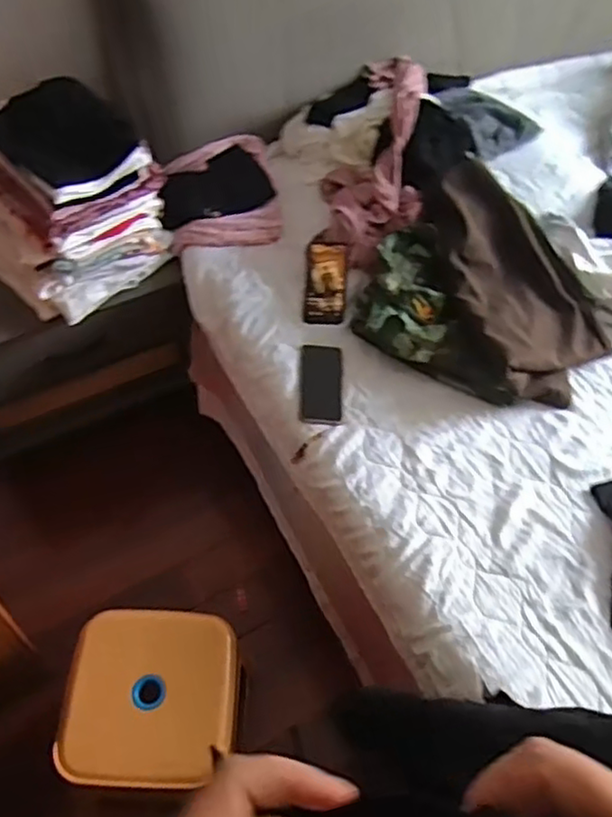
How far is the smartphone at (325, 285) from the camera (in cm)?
125.1
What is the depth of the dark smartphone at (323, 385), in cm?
113.9
